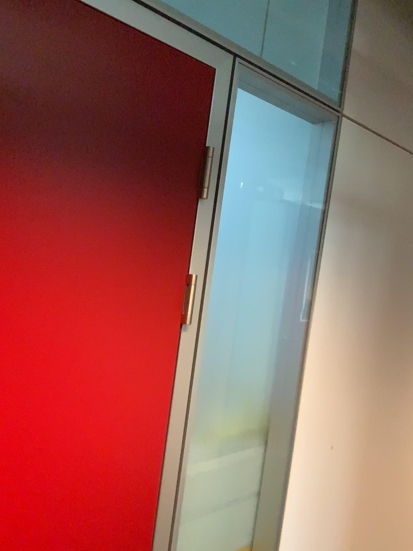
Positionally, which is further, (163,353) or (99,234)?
(163,353)

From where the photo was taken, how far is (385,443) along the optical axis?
192cm

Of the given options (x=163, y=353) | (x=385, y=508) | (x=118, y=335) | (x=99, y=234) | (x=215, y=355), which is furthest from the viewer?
(x=385, y=508)

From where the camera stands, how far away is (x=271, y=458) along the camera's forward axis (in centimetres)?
150

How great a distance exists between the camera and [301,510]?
1554 millimetres

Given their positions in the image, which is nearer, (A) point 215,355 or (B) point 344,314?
(A) point 215,355

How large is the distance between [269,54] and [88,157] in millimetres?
1146

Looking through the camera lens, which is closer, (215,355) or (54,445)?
(54,445)

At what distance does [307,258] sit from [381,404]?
81 cm

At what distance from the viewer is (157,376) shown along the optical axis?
108 centimetres

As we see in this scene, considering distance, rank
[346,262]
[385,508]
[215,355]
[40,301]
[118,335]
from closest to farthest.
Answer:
[40,301]
[118,335]
[215,355]
[346,262]
[385,508]

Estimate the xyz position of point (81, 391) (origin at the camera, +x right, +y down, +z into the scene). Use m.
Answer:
(-0.25, 0.25, 0.94)

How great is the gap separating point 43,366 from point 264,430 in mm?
913

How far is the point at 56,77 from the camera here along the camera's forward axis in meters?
0.83

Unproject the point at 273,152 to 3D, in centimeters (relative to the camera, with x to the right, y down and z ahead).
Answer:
(21, -36, 141)

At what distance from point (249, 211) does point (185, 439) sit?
66 centimetres

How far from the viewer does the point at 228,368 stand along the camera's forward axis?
1.38 m

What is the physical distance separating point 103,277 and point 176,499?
2.06ft

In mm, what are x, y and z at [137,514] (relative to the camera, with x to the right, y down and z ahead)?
(-161, 579, 1085)

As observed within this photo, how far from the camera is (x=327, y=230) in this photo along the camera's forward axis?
147cm

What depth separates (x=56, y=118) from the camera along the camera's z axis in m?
0.84

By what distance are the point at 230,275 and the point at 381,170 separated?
2.43 ft

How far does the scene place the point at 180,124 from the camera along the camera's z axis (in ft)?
3.40
